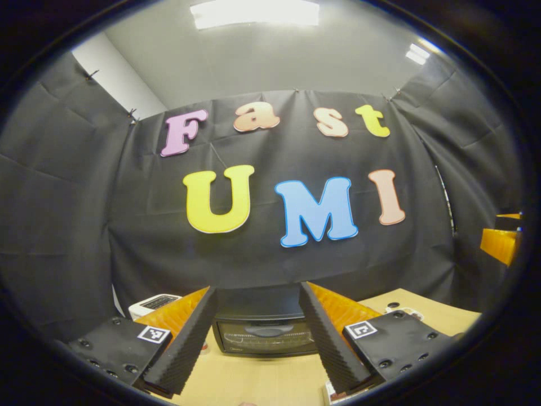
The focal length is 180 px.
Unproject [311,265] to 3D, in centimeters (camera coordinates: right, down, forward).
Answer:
(18.3, 30.2, 71.6)

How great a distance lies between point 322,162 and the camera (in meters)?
0.860

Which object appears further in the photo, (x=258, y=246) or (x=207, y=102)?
(x=207, y=102)

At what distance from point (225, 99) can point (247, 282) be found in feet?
4.081

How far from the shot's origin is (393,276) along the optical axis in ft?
2.235

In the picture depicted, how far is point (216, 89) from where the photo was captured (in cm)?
186.0

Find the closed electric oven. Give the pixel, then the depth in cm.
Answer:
[264,332], 33.7 cm

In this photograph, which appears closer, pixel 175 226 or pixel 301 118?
pixel 175 226

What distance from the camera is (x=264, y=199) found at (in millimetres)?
804

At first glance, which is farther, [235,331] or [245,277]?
[245,277]

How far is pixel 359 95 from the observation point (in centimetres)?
102.1

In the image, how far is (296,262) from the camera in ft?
2.370

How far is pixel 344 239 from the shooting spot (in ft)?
2.440

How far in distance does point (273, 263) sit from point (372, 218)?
0.527m

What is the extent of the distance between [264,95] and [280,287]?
4.171ft

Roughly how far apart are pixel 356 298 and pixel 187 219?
2.966 ft

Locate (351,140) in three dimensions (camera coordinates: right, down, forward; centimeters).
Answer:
(47.3, -40.5, 90.0)

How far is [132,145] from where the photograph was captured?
90.5cm
